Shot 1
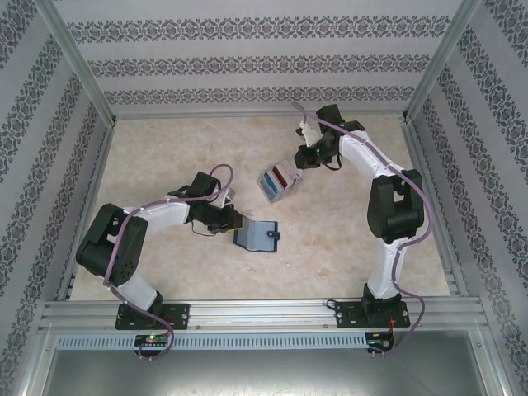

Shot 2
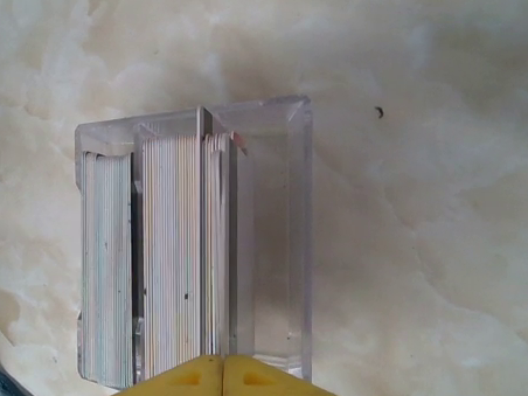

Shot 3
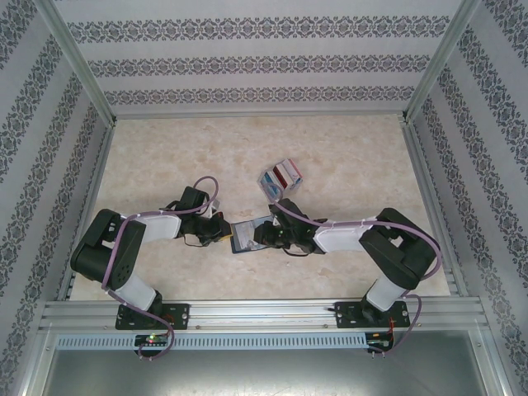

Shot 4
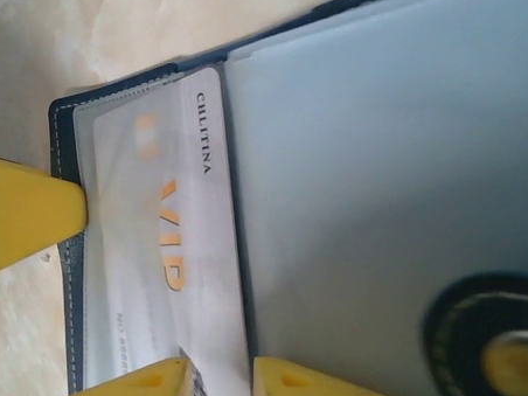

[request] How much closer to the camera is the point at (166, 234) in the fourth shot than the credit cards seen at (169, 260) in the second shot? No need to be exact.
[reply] 1 inch
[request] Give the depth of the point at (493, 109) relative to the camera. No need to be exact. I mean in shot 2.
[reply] ~7 inches
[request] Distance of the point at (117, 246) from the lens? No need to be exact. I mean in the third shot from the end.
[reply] ~6 inches
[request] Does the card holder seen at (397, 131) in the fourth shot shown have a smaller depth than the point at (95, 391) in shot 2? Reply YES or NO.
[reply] YES
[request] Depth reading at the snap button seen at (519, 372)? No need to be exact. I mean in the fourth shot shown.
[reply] ~3 inches
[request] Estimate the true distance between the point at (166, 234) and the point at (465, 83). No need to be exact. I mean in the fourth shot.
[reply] ~3 inches
